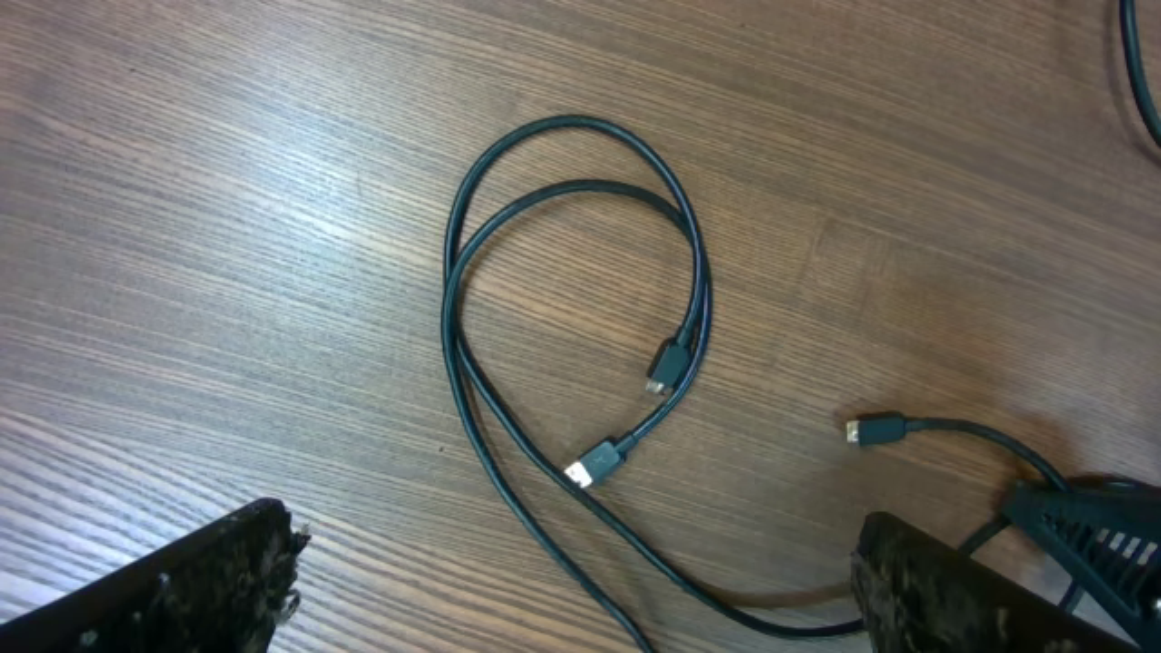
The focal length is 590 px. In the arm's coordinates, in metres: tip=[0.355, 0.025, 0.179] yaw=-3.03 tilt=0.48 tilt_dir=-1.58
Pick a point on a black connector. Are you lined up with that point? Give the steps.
Black connector: pixel (672, 361)
Going straight down, the gripper lands at: (552, 403)
Offset right in the picture ≈ 0.056 m
Offset up in the picture ≈ 0.021 m
Picture right, in the arm's axes = (cos(yaw), sin(yaw)) = (cos(-3.03), sin(-3.03)) = (-0.994, -0.111)
Picture up, in the arm's axes = (-sin(yaw), cos(yaw)) = (0.111, -0.994)
Move = offset right × picture right + offset up × picture up = 0.056 × (-0.994, -0.111) + 0.021 × (0.111, -0.994) = (-0.053, -0.027) m
New position = tip + move = (0.355, 0.025) + (-0.053, -0.027) = (0.302, -0.002) m
Distance to move = √((-0.053)² + (-0.027)²) = 0.059 m
Lined up (within 0.02 m)? 0.059 ≥ 0.02, so no
